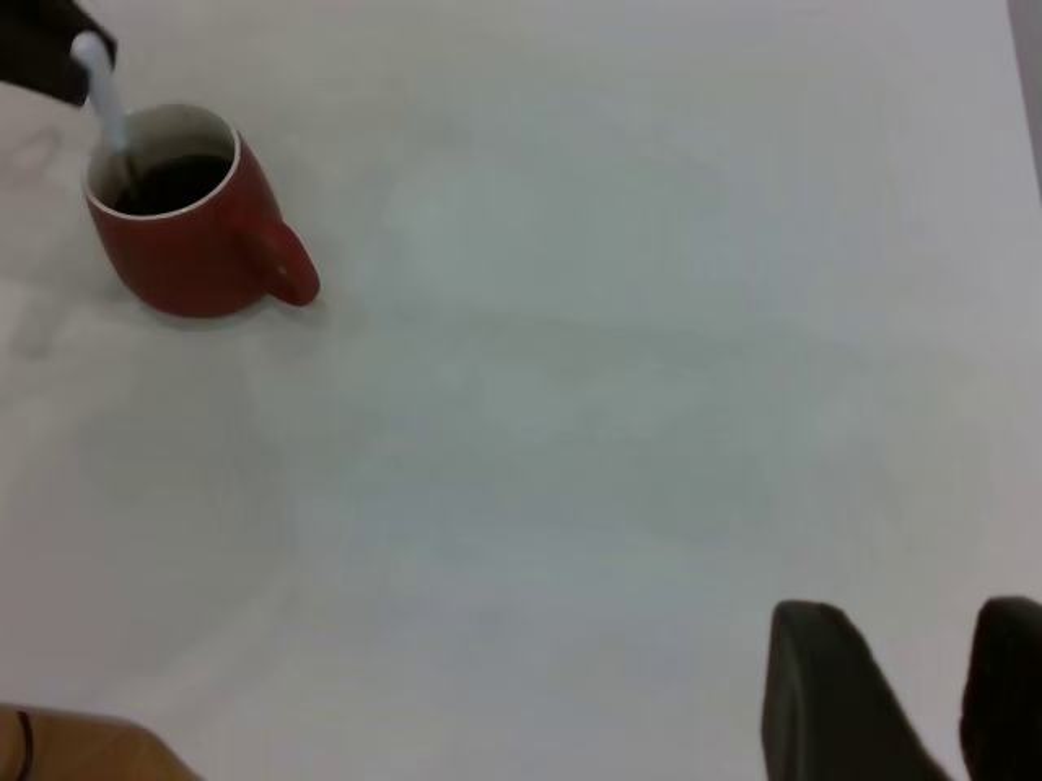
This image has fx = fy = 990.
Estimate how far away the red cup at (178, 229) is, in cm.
53.8
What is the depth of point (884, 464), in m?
0.540
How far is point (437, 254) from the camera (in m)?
0.604
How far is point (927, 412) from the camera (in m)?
0.556
